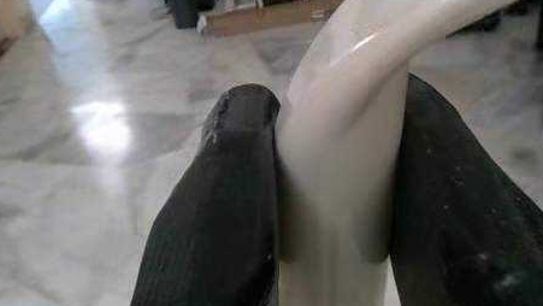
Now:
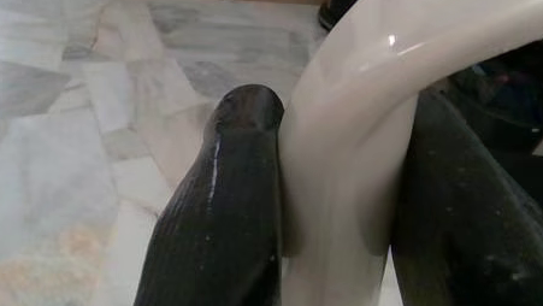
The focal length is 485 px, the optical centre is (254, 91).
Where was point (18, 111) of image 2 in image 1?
[159, 150]
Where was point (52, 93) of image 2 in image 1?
[183, 131]
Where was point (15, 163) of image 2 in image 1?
[164, 191]
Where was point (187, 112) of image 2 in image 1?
hidden
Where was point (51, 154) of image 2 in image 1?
hidden
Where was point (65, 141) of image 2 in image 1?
hidden
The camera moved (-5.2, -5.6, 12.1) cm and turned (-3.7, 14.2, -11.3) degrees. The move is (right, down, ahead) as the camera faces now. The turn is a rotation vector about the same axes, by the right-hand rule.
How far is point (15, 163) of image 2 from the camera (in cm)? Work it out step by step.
Same point in image 1: (164, 191)
Lens distortion: small
Without the rotation = (164, 191) rotated by (3.7, -14.2, 11.3) degrees = (16, 133)
Shift in y = 133 - 163 = -30 px
Pixels from centre = 133 - 91 = 42 px
Depth = (focal length · move down - pixels from centre · move ahead) / shift = (485 · (-5.6) - 42 · 12.1) / (-30) = (-2716 - 508.2) / (-30) = -3224.2 / (-30) = 107.5 cm
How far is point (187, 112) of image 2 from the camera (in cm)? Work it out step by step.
Same point in image 1: hidden, so can't triangulate
Estimated depth ≈ 131.7 cm
